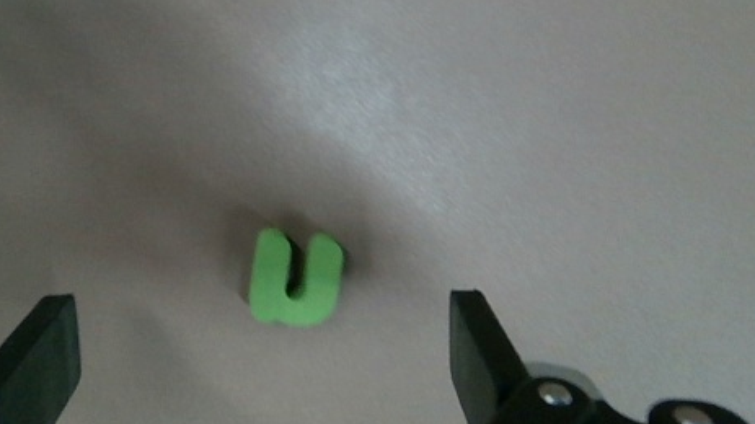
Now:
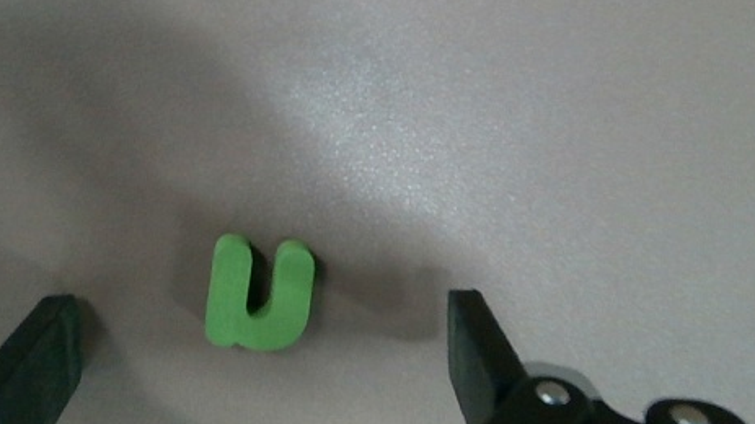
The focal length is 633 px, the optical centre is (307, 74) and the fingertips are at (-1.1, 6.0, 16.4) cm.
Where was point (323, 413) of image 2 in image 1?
[347, 376]
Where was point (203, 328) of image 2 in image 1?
[246, 306]
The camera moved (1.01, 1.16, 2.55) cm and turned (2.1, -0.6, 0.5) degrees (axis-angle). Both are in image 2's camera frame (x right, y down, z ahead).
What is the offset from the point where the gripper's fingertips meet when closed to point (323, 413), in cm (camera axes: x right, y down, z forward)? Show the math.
Match in image 1: (347, 376)
Lens distortion: small
Corrected for the turn = (347, 376) rotated by (-2.1, 0.6, -0.5) degrees = (357, 405)
Parallax in x = 357 - 323 = 34 px
Pixels from centre = 357 - 307 = 50 px
Depth = (focal length × move right - pixels from centre × move ahead) / parallax = (633 × 1.01 - 50 × 2.55) / 34 = (639.33 - 127.5) / 34 = 511.83 / 34 = 15.1 cm
Right of the camera = (x - centre x) × depth / focal length = (323 - 307) × 15.1 / 633 = 0.4 cm
Down from the camera = (y - centre y) × depth / focal length = (413 - 74) × 15.1 / 633 = 8.1 cm
Offset = (right, down, depth) - fingertips = (0.4, 8.1, 15.1) - (-1.1, 6.0, 16.4) = (1.5, 2.1, -1.3) cm
Between the fingers? no
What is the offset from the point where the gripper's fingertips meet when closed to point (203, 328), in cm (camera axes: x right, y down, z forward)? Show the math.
Match in image 1: (246, 306)
Lens distortion: small
Corrected for the turn = (246, 306) rotated by (-2.1, 0.6, -0.5) degrees = (254, 333)
Parallax in x = 254 - 203 = 51 px
Pixels from centre = 254 - 307 = -53 px
Depth = (focal length × move right - pixels from centre × move ahead) / parallax = (633 × 1.01 - (-53) × 2.55) / 51 = (639.33 - (-135.15)) / 51 = 774.48 / 51 = 15.2 cm
Right of the camera = (x - centre x) × depth / focal length = (203 - 307) × 15.2 / 633 = -2.5 cm
Down from the camera = (y - centre y) × depth / focal length = (328 - 74) × 15.2 / 633 = 6.1 cm
Offset = (right, down, depth) - fingertips = (-2.5, 6.1, 15.2) - (-1.1, 6.0, 16.4) = (-1.4, 0.1, -1.2) cm
Between the fingers? yes
